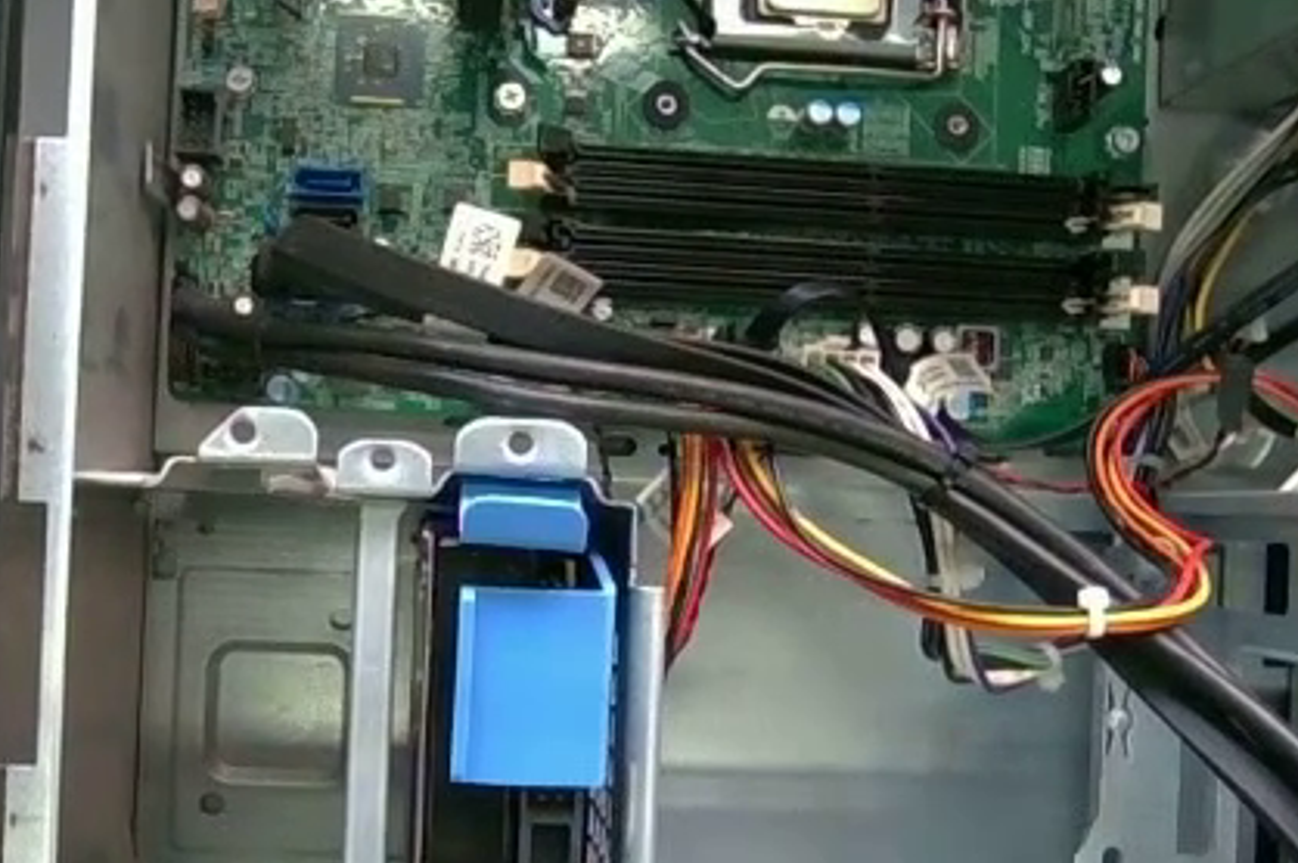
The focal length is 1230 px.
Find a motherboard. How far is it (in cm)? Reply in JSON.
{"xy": [675, 32], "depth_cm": 30.7}
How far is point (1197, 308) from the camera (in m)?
0.306
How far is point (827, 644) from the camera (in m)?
0.326
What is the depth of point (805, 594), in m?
0.326
